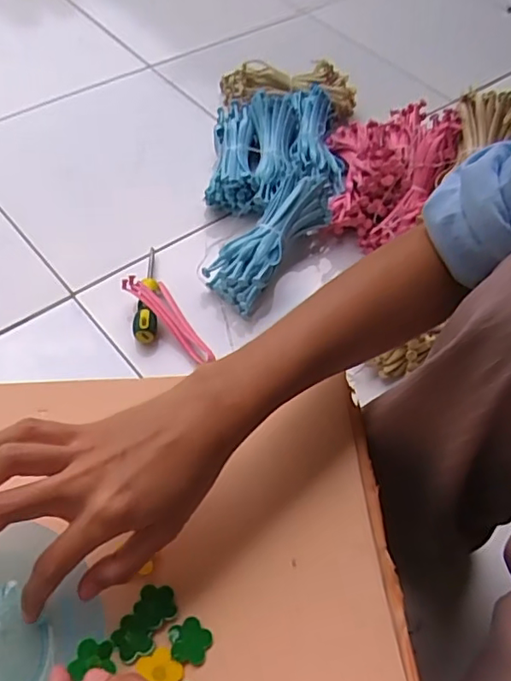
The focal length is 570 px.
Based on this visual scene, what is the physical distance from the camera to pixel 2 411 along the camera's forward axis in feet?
1.194

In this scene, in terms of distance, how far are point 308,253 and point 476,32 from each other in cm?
123.0

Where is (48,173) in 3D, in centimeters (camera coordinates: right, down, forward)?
(-37.2, -29.8, 102.7)

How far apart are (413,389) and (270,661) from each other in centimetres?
16.9

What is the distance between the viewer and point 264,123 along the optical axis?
87.3 cm

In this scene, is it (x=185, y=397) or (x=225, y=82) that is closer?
(x=185, y=397)

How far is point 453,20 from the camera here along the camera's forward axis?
160.3 centimetres

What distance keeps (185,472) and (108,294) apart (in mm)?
496

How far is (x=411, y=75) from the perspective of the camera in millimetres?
1593

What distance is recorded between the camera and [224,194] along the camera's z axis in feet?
2.630

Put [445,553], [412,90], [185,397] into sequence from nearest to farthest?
[185,397], [445,553], [412,90]

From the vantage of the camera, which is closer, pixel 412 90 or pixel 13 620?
pixel 13 620

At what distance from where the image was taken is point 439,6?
5.048 feet

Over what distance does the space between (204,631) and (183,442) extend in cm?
10.7

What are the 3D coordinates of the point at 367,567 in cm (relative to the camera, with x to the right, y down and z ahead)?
(6.6, 13.4, 32.9)

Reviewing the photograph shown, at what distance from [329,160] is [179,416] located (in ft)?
2.165

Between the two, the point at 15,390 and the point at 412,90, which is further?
the point at 412,90

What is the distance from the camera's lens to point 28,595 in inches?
10.80

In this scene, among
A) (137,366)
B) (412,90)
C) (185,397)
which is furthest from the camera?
(412,90)

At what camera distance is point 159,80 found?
101.0cm

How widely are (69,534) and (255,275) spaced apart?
48.5 cm

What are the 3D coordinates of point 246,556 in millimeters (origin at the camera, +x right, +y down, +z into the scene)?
(-5, 127, 326)

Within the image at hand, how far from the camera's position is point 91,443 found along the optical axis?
0.965 ft
